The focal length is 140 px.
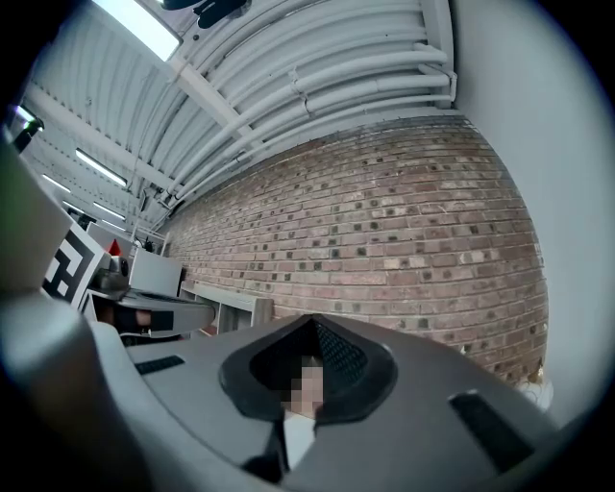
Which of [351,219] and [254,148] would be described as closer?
[351,219]

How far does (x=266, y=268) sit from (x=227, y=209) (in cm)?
83.6

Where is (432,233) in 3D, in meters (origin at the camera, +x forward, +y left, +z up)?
(0.501, -0.504, 0.051)

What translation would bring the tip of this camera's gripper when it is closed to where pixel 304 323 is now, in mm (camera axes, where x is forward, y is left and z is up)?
(-13, -2, -1)

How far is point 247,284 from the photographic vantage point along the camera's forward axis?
2.711ft

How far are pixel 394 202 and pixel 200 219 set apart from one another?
1931 millimetres

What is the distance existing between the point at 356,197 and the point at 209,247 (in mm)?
1268

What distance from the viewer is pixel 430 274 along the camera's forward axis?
1.524 feet

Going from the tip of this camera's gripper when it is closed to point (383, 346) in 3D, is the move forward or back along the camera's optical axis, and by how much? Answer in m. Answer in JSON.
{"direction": "back", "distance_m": 0.046}

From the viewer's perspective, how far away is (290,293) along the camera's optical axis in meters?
0.689

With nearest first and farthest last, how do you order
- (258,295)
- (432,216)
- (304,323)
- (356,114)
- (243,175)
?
(304,323)
(432,216)
(258,295)
(356,114)
(243,175)

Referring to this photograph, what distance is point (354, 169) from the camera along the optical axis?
770 mm

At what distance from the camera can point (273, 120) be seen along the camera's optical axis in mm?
862

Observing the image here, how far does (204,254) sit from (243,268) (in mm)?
647

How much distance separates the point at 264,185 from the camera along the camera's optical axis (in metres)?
1.085

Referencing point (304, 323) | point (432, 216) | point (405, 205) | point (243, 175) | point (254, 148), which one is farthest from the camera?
point (243, 175)

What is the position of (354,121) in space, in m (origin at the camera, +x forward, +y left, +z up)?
(0.886, -0.325, 0.939)

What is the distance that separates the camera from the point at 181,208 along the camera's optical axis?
2221 millimetres

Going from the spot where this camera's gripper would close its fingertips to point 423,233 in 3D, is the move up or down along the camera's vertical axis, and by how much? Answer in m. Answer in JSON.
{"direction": "up", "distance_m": 0.104}

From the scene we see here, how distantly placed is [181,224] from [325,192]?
7.905ft

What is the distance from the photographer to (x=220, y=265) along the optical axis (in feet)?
3.318

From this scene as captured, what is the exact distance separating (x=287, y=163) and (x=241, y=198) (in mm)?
500

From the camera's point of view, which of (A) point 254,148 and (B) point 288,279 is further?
(A) point 254,148

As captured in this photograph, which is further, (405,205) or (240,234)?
(240,234)

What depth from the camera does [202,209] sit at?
5.153 feet

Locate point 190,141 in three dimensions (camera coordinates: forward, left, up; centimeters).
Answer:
(127.4, 150.1, 129.1)

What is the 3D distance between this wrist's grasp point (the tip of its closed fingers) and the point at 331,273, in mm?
544
